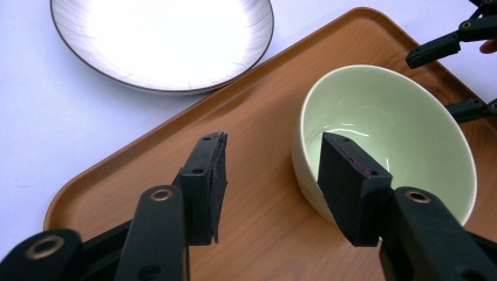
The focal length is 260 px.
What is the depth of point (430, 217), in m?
0.061
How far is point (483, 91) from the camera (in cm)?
29.7
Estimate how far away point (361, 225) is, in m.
0.076
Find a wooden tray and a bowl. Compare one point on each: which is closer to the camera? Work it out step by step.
Wooden tray: at (280, 244), depth ≈ 18.8 cm
Bowl: at (172, 47), depth ≈ 23.0 cm
Compare the depths: 18.8 < 23.0
Closer to the camera: wooden tray
